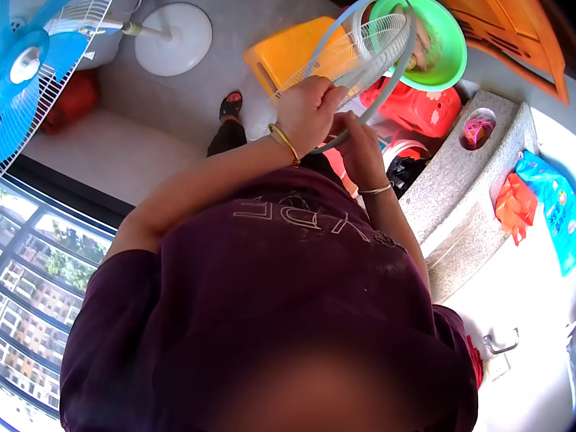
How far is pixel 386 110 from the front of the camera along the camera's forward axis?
2.964 feet

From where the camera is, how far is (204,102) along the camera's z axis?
3.117 ft

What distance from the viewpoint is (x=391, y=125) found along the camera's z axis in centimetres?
110.6

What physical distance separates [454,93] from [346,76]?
0.573 metres

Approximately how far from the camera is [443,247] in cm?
95.3

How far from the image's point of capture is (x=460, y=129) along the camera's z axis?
2.050ft

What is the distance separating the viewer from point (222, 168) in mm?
275

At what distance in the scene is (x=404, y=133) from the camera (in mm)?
948

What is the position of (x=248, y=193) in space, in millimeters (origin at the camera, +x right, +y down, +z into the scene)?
(-47, -28, 283)

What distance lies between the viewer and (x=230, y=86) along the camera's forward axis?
0.933 m

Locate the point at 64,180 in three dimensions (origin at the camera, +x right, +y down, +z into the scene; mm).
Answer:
(-650, -116, 456)

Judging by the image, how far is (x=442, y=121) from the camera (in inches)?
29.36

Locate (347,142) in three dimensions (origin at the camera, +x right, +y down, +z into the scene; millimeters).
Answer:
(101, -122, 376)
